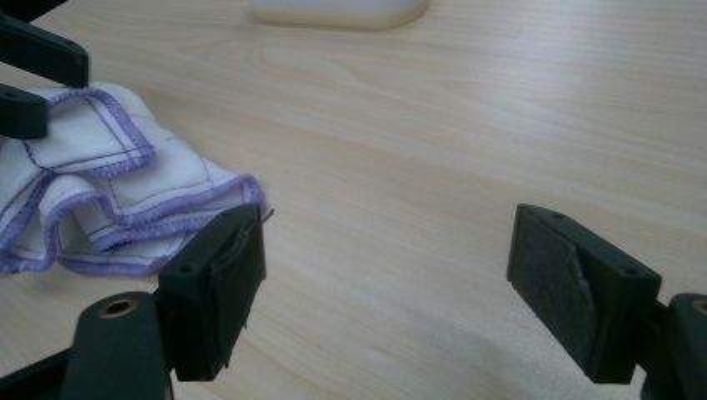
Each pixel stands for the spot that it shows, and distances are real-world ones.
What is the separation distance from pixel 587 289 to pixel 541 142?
13.0 centimetres

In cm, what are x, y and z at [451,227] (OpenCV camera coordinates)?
(4.4, 1.3, 16.3)

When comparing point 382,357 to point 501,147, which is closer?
point 382,357

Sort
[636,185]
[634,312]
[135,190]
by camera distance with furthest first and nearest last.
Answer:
[135,190], [636,185], [634,312]

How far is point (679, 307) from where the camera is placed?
0.061 metres

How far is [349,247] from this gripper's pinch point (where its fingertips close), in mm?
58

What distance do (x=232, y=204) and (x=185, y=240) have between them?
1.17 inches

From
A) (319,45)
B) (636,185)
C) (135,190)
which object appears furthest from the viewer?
(319,45)

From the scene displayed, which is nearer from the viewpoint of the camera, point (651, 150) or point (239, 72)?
point (651, 150)

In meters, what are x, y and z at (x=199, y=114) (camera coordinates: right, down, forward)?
(-0.110, -0.062, 0.260)

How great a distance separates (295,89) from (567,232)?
0.700ft

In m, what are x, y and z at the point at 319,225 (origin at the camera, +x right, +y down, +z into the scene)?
(-0.016, 0.013, 0.179)

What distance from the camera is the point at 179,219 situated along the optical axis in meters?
0.185

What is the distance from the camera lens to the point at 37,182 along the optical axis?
6.41 inches

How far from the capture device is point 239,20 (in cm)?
34.2

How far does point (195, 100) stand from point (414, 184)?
0.186 metres

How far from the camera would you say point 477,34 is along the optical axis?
0.251 metres

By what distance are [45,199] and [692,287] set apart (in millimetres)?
261

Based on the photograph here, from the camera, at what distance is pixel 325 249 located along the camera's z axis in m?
0.170

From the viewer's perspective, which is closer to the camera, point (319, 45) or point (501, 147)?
point (501, 147)

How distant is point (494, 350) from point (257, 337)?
0.304 feet

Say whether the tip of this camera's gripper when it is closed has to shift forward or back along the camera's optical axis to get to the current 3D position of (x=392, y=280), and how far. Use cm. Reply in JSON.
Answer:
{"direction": "forward", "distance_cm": 4.1}

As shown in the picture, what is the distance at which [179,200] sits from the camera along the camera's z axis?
181 mm

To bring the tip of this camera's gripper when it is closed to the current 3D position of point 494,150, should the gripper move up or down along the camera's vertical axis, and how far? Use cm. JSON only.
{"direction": "up", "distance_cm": 3.1}

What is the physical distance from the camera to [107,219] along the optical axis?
0.566 feet

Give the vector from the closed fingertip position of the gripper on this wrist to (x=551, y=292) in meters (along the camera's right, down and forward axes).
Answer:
(0.036, 0.014, -0.031)

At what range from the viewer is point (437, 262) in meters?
0.154
